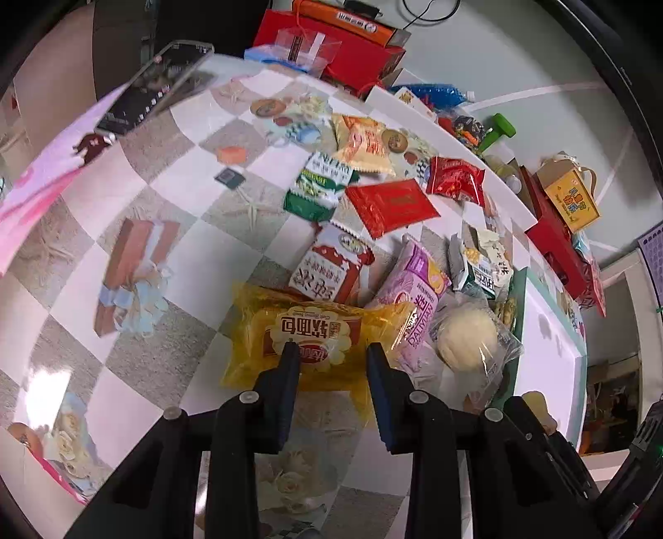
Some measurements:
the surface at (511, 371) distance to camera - 22 centimetres
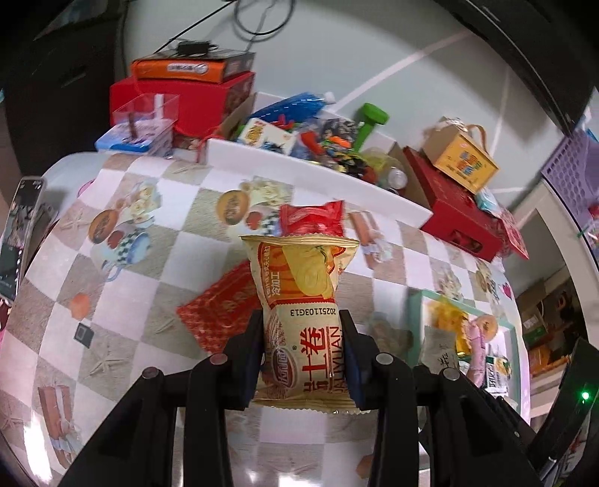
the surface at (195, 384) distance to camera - 6 centimetres
